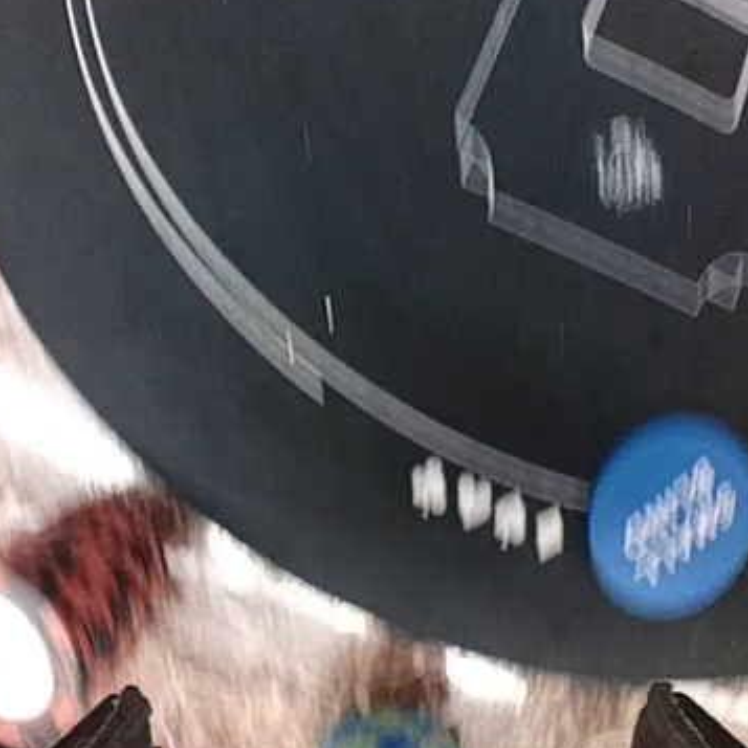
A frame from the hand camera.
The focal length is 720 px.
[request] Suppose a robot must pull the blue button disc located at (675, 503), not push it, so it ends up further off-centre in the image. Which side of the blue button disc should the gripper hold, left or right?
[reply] right
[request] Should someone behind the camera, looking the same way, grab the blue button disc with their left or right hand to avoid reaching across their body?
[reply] right
